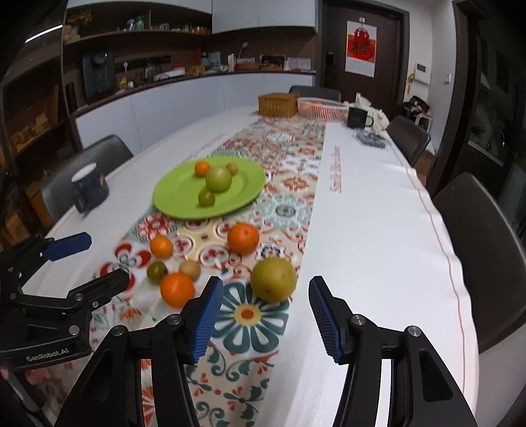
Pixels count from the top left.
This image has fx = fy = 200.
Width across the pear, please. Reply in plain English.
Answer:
Side to side, the width of the pear is about 4.7 cm.
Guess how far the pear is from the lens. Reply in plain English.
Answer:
The pear lies at roughly 18.7 cm from the camera.
